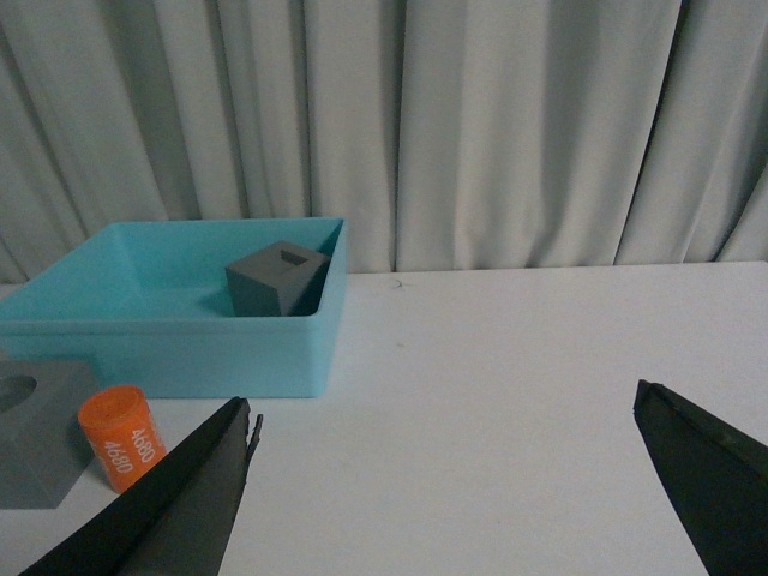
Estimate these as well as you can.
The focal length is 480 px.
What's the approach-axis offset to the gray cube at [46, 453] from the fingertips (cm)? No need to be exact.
Roughly 18 centimeters.
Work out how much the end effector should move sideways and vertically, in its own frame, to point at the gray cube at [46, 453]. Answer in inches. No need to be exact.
11 inches left and 9 inches down.
